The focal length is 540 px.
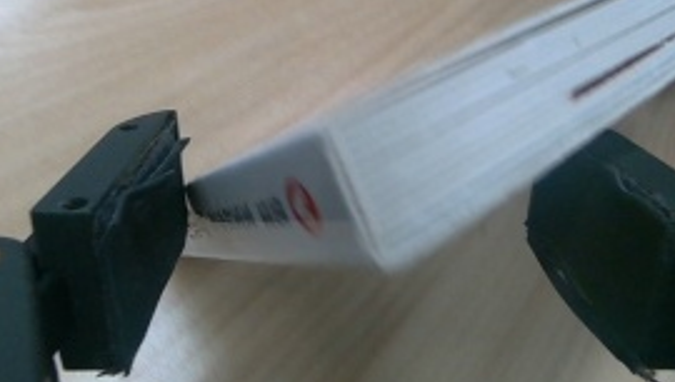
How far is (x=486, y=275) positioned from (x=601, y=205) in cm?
9.9

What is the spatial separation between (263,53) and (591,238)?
0.162m

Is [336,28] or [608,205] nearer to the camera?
[608,205]

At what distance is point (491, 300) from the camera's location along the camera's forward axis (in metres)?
0.177

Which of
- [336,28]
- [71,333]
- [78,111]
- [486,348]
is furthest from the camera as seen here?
[336,28]

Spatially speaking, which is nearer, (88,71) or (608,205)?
(608,205)

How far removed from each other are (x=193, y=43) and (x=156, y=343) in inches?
4.79

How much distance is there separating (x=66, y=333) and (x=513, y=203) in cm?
16.0

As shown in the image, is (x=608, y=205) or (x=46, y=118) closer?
(x=608, y=205)

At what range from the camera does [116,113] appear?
0.627ft

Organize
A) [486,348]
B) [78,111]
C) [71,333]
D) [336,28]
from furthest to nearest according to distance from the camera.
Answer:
[336,28]
[78,111]
[486,348]
[71,333]

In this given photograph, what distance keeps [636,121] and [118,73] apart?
21.6 centimetres

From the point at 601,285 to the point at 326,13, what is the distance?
0.609 ft

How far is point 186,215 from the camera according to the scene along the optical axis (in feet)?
0.349

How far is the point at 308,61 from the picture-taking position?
8.74 inches

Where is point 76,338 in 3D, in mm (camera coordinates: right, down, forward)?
(-38, 21, 78)

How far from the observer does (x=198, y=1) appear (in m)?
0.231

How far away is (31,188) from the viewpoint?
0.170m

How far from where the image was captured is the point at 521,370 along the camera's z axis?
6.53 inches

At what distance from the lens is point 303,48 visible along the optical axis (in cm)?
22.6

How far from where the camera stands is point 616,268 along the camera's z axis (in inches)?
3.30

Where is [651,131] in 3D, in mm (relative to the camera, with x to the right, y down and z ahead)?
(135, -26, 234)

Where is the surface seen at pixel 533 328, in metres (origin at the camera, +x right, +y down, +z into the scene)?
(0.061, 0.043, 0.174)
